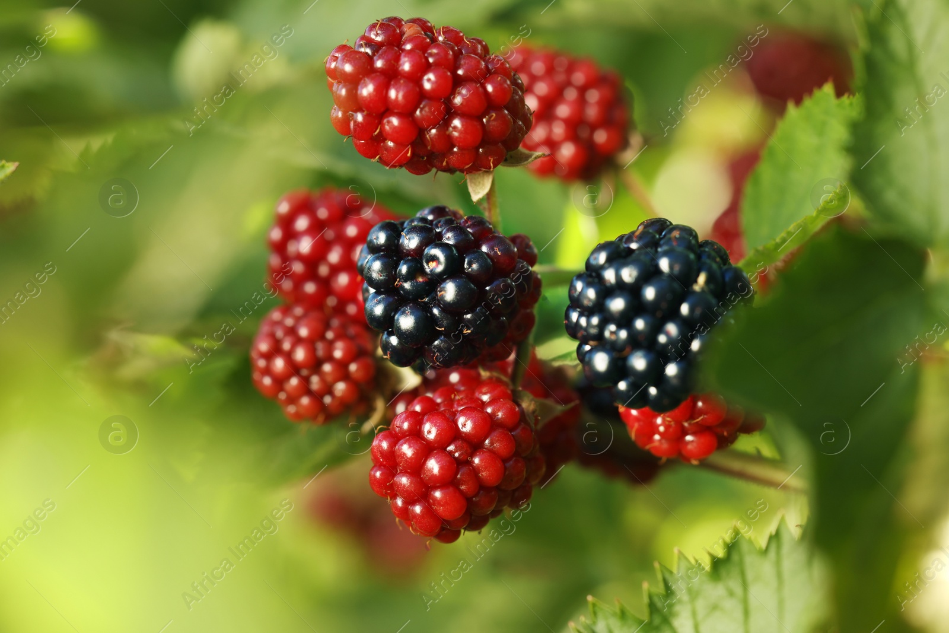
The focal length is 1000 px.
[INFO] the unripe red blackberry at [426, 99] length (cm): 2
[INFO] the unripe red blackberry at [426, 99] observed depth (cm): 10
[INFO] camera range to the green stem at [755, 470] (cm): 12
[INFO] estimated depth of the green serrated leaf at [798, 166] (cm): 12
